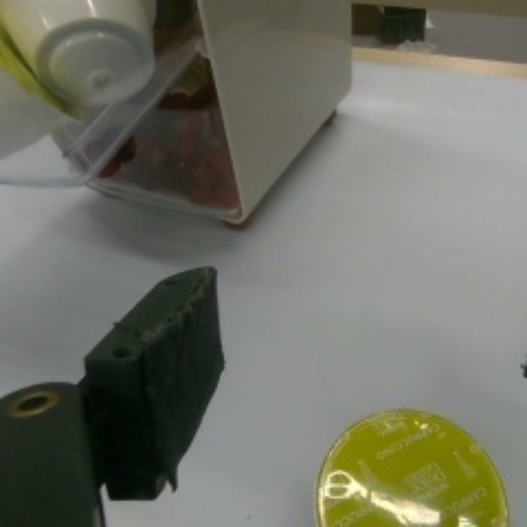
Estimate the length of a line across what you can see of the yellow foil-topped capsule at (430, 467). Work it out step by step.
Actual span ≈ 5.0 cm
Edge pixels: (321, 467), (495, 467)
Span in the image = 495 − 321 = 174 px
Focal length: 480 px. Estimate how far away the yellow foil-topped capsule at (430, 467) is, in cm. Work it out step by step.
Depth = focal length × actual span / span in the image = 480 × 5.0 / 174 = 13.8 cm
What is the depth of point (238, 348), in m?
0.215
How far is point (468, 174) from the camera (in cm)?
29.9
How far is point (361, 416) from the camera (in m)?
0.190
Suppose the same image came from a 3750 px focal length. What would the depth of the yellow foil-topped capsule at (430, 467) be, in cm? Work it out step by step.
Depth = focal length × actual span / span in the image = 3750 × 5.0 / 174 = 107.8 cm
